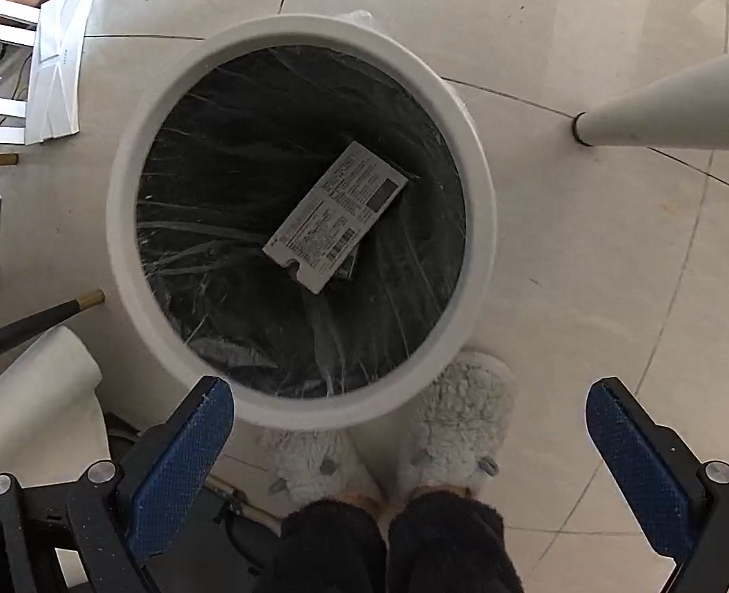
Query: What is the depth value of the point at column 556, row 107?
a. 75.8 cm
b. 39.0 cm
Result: b
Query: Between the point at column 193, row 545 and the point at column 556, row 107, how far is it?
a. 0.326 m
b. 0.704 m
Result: b
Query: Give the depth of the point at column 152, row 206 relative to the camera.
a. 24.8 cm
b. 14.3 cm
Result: a
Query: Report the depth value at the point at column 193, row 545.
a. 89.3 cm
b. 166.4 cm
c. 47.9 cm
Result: c
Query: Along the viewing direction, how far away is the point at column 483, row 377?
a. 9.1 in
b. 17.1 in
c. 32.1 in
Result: b
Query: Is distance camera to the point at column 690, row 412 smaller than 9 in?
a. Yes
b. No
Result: b
